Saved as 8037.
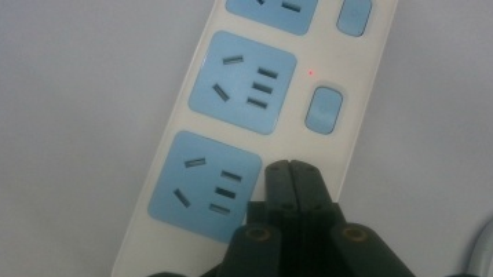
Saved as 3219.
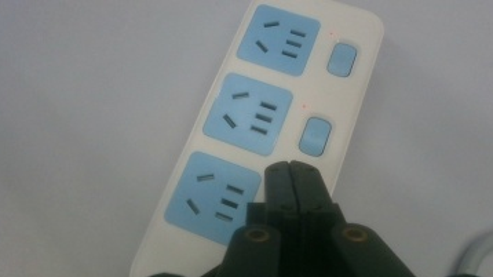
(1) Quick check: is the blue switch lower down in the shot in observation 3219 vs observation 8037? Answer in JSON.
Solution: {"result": "no"}
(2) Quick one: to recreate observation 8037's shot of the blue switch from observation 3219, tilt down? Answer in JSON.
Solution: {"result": "no"}
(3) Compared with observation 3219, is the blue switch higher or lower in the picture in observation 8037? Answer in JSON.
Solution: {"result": "lower"}
